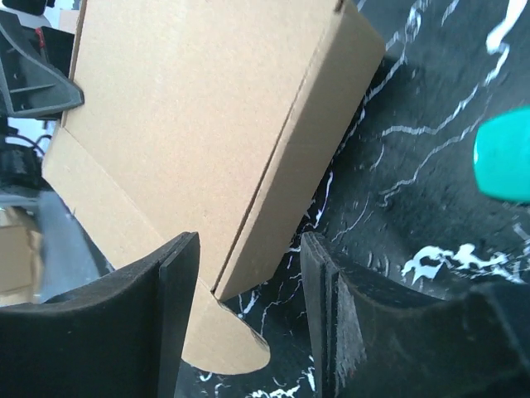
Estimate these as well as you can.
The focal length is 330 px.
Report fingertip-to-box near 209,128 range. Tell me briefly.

approx 8.4 cm

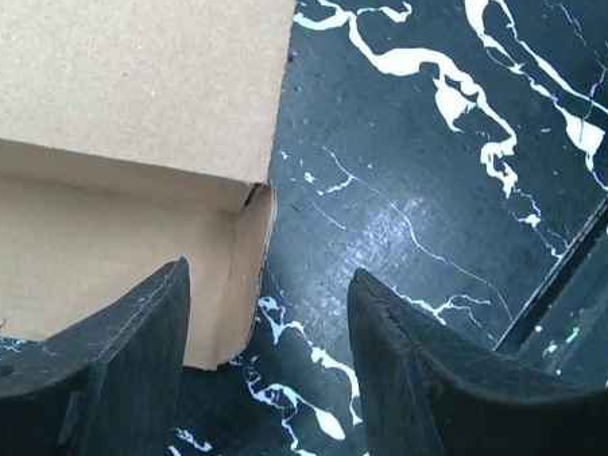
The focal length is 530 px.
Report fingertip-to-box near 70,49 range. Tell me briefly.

approx 8.3 cm

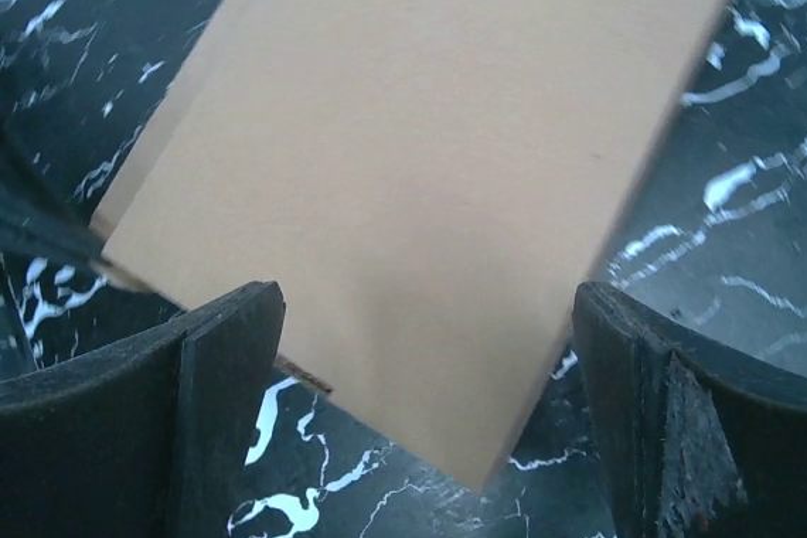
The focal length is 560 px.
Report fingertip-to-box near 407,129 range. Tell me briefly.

approx 8.5 cm

